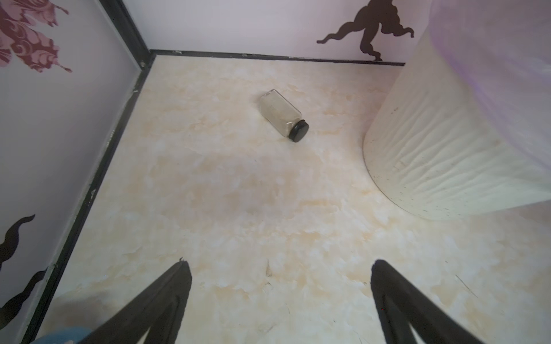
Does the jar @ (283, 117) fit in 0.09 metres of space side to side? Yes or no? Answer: yes
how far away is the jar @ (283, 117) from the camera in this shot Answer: 360 millimetres
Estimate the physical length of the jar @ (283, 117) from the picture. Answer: 114 millimetres
